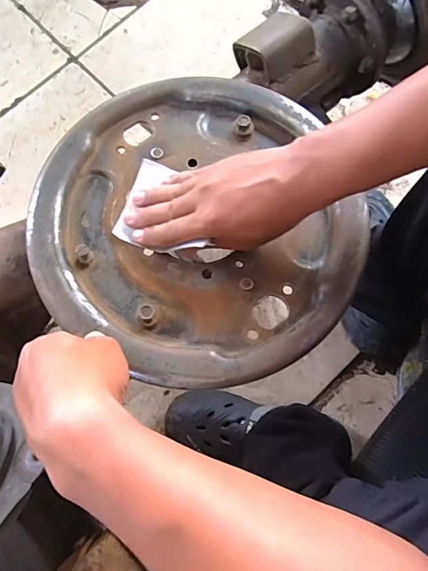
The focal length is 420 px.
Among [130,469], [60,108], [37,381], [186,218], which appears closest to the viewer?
[130,469]

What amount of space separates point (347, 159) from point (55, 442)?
25.6cm

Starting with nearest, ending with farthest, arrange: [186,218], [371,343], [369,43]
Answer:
[186,218] → [369,43] → [371,343]

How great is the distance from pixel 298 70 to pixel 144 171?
20.4cm

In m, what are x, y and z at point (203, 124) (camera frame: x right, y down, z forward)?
(-0.011, -0.160, 0.420)

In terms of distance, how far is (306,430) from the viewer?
519 mm

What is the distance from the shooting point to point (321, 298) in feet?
1.166

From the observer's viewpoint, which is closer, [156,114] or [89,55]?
[156,114]

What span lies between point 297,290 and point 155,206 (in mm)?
145

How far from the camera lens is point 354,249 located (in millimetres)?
371

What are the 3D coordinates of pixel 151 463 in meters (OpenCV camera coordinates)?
(-0.031, 0.087, 0.207)

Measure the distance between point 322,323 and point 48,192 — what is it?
0.884 ft

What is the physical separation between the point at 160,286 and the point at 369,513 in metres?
0.230

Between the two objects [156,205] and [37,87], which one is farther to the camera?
[37,87]

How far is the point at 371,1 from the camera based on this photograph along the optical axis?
1.432 ft

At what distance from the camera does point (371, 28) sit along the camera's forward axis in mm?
445

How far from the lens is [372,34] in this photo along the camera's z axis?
0.449m

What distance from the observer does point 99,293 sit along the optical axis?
0.370m

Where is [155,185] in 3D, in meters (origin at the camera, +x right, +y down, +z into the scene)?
(-0.054, -0.091, 0.388)

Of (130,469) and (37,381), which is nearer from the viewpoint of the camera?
(130,469)

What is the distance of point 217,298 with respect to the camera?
1.199 ft

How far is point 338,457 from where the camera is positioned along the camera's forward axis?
0.468m

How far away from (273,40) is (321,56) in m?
0.060
